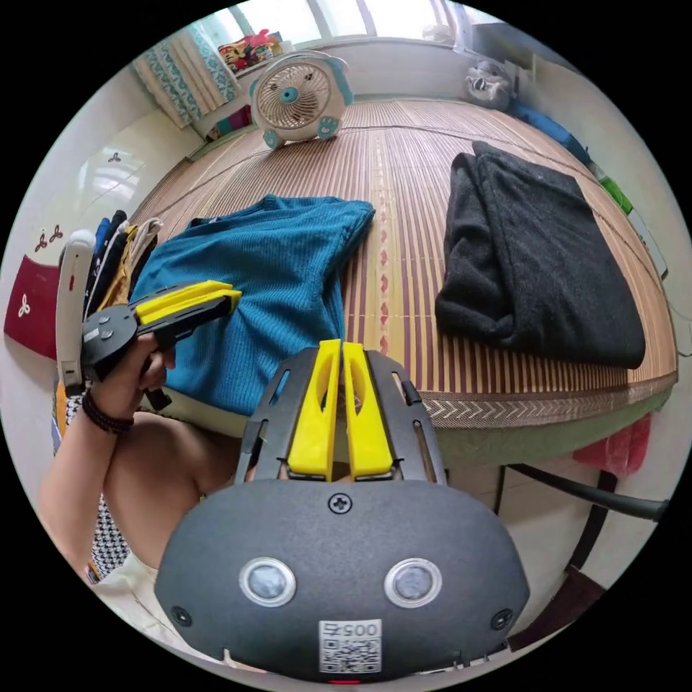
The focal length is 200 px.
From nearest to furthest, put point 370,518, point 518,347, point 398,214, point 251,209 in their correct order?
point 370,518 < point 518,347 < point 398,214 < point 251,209

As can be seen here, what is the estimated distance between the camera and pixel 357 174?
0.26m

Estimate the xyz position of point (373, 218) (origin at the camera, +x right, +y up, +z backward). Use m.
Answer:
(0.031, 0.167, -0.224)

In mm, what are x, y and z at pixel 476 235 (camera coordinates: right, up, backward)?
(131, 117, -163)

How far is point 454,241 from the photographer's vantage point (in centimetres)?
17.2

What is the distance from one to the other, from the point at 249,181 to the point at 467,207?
1.454ft

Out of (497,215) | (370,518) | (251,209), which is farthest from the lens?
(251,209)

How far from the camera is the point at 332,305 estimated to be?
186 mm

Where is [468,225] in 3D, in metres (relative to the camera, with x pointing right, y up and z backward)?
(0.124, 0.129, -0.164)

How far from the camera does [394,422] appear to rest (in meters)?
0.07

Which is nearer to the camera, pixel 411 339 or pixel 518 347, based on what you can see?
pixel 518 347

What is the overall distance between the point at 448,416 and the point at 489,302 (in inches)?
4.03

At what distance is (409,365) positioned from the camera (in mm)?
173

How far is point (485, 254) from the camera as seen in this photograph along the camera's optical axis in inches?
6.29

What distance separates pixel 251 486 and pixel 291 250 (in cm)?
20.9

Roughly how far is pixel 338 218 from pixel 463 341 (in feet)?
0.63

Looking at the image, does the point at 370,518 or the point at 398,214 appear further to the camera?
the point at 398,214

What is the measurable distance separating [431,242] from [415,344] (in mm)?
121

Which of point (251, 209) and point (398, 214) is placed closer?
point (398, 214)

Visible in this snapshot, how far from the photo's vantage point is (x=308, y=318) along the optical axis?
17.3 cm

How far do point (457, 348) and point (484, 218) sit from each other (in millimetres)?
161

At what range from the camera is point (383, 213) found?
22.2 cm

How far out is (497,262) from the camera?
0.15 meters
